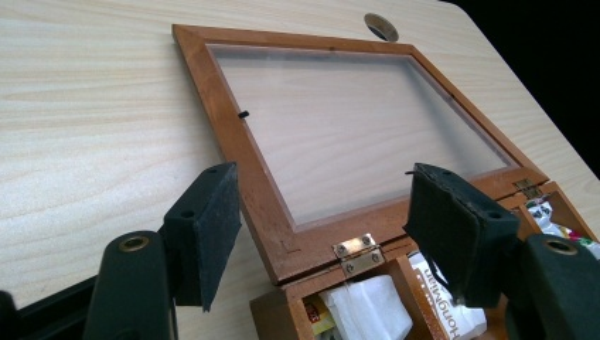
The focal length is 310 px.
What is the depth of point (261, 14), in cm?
28.8
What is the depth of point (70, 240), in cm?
14.5
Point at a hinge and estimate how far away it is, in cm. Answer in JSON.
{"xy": [358, 254], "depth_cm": 14.5}
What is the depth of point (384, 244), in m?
0.15
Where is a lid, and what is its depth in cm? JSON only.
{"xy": [334, 109], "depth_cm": 26.3}
